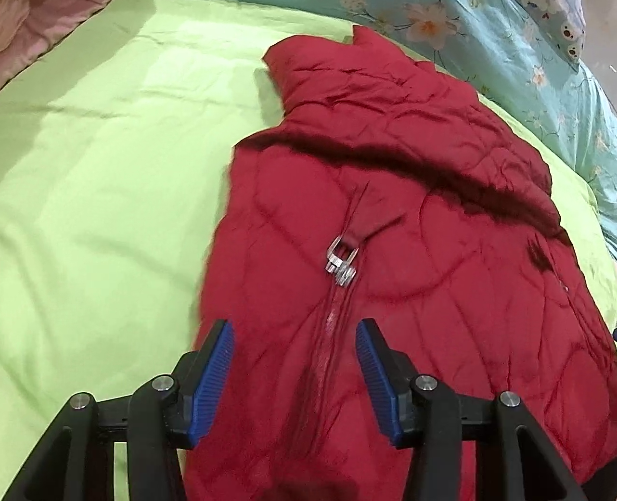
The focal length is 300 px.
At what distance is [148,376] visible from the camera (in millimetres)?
137

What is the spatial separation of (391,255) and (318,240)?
0.177ft

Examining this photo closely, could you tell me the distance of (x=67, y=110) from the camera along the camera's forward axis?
8.08 inches

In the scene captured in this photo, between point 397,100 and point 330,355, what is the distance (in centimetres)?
23.5

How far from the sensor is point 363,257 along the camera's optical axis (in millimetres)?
196

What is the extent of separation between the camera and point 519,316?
0.217m

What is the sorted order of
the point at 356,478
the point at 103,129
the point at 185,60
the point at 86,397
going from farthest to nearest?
1. the point at 185,60
2. the point at 103,129
3. the point at 356,478
4. the point at 86,397

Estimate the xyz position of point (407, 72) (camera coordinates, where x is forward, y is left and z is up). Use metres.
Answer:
(0.271, -0.110, 0.193)

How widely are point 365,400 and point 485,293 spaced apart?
145mm

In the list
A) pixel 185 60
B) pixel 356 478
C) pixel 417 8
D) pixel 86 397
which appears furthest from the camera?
pixel 417 8

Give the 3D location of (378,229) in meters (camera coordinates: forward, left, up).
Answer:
(0.211, -0.051, 0.015)

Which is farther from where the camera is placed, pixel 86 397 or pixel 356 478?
pixel 356 478

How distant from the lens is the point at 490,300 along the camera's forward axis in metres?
0.216

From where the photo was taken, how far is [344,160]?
24.1 centimetres

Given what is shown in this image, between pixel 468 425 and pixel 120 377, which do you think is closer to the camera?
pixel 468 425

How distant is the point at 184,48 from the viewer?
304 millimetres

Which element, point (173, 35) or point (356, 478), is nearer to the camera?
point (356, 478)

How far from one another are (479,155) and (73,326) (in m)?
0.374

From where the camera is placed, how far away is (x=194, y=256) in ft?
0.608

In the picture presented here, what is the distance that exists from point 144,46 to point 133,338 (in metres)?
0.375

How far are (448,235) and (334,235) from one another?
109mm

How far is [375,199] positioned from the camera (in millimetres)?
222

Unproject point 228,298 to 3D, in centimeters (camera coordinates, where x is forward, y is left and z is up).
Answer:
(15.1, 4.2, -2.5)
